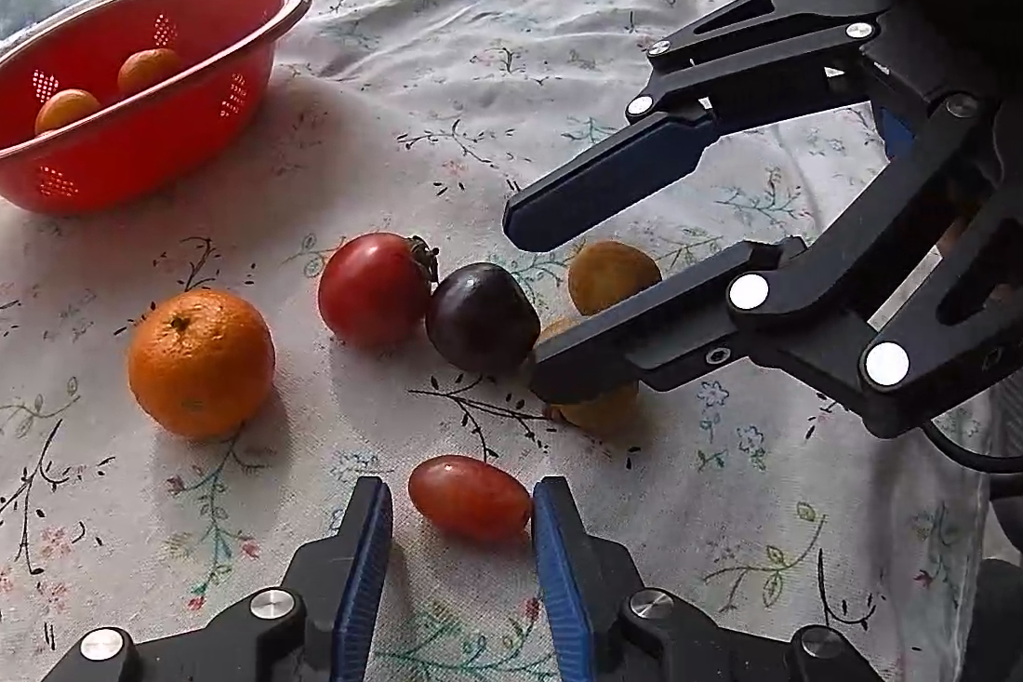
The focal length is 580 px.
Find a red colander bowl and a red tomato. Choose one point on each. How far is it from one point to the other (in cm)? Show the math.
Red colander bowl: at (225, 20), depth ~ 28.9 cm
Red tomato: at (375, 280), depth ~ 16.3 cm
Offset in the image plane ~ 21.9 cm
Depth offset = 28.9 - 16.3 = 12.6 cm
Total distance = sqrt(offset in the image plane**2 + depth offset**2) = sqrt(21.9**2 + 12.6**2) = 25.3 cm
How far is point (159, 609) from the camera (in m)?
0.128
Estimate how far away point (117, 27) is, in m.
0.284
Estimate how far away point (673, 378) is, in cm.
10.8
